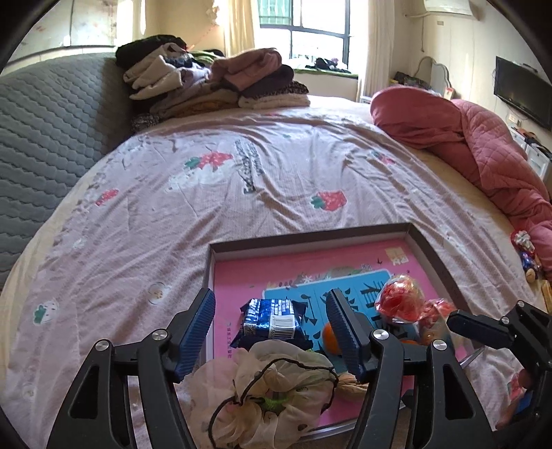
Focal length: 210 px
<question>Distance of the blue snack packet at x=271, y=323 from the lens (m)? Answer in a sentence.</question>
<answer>The blue snack packet at x=271, y=323 appears at a camera distance of 0.173 metres.</answer>
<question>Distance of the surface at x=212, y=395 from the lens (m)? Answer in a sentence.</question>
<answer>The surface at x=212, y=395 appears at a camera distance of 0.102 metres.</answer>
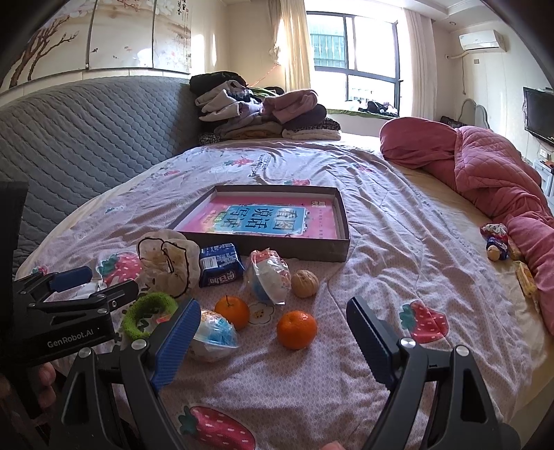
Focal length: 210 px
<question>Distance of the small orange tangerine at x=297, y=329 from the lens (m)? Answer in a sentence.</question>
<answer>The small orange tangerine at x=297, y=329 appears at a camera distance of 0.189 metres.</answer>
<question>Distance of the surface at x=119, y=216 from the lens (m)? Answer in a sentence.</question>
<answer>The surface at x=119, y=216 appears at a camera distance of 0.448 metres.</answer>
